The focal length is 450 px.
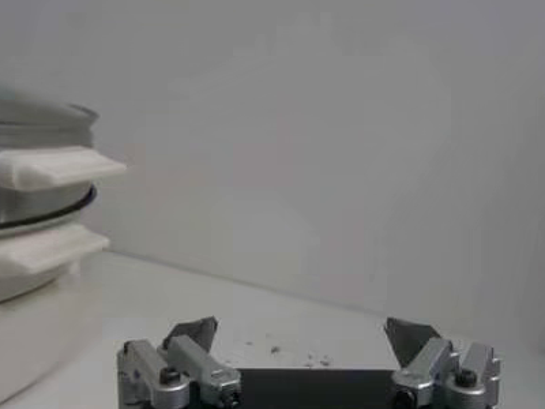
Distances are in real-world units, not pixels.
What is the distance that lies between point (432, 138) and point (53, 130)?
16.29 inches

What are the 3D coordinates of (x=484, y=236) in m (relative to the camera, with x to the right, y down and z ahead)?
(0.263, 0.040, 0.545)

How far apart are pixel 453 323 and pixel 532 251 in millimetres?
134

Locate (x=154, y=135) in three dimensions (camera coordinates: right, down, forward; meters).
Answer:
(-0.164, -0.095, 0.628)

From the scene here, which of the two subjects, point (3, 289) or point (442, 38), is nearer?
point (3, 289)

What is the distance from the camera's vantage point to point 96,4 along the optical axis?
62.3 centimetres

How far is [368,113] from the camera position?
21.76 inches

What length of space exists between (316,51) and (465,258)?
1.044 ft

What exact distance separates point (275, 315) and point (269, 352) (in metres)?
0.085

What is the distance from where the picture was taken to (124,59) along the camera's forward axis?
62.6 centimetres

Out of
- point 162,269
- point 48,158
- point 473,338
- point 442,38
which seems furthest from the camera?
point 162,269

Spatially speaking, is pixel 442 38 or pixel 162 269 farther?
pixel 162 269

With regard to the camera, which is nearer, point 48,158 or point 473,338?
point 48,158

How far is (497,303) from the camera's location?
0.555 meters

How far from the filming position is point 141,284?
58.4 centimetres

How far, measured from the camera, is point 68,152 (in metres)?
0.317

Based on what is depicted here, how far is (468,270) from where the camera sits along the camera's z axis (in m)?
0.557

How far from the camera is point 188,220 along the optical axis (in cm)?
63.5

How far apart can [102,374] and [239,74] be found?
15.29 inches

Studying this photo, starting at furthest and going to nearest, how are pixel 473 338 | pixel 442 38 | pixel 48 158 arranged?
pixel 473 338
pixel 442 38
pixel 48 158

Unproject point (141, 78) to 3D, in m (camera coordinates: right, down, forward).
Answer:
(-0.181, -0.173, 0.624)

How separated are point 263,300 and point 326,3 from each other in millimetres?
379

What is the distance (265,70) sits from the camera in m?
0.576
